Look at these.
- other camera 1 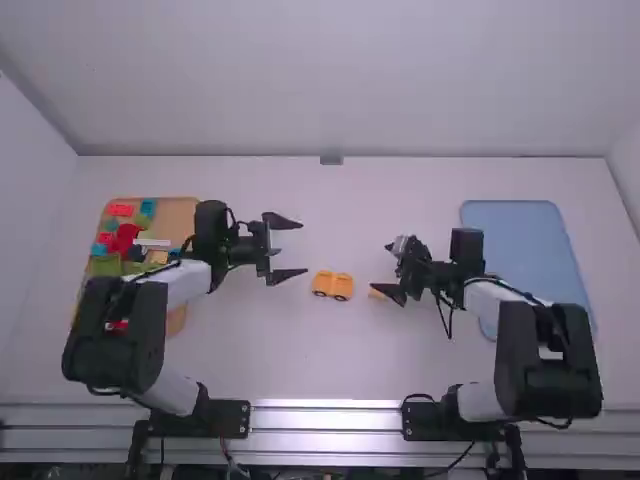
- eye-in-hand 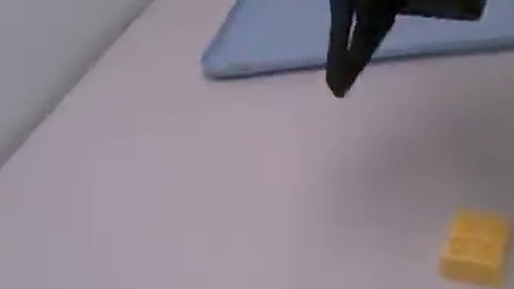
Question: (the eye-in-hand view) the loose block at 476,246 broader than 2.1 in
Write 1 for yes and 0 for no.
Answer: 0

